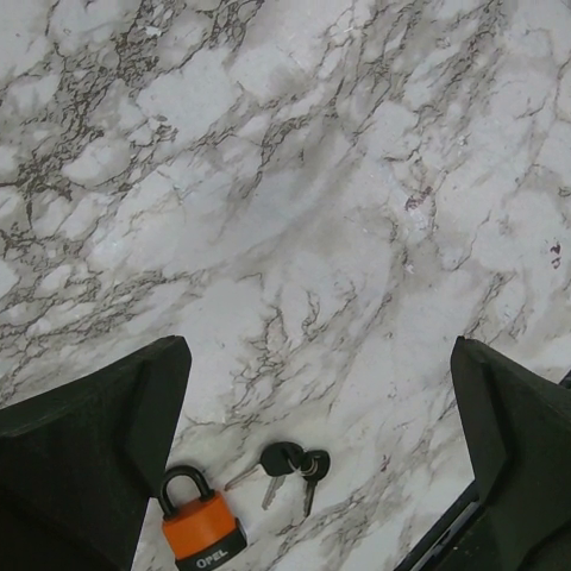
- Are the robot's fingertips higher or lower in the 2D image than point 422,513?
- The robot's fingertips are higher in the 2D image.
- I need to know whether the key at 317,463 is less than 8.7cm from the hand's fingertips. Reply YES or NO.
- NO
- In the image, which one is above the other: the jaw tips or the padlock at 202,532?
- In the image, the jaw tips are above the padlock at 202,532.
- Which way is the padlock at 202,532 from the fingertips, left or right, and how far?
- Maybe 8.4cm left.
